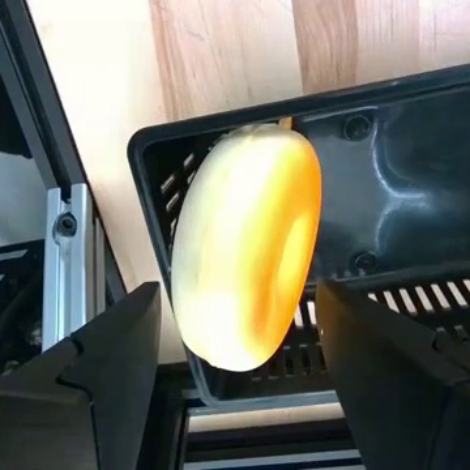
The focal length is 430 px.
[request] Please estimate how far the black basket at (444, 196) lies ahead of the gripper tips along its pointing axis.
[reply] 83 mm
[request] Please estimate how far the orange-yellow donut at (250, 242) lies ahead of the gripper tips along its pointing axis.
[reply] 22 mm
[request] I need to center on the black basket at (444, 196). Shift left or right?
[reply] right
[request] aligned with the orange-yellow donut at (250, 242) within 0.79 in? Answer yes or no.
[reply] yes
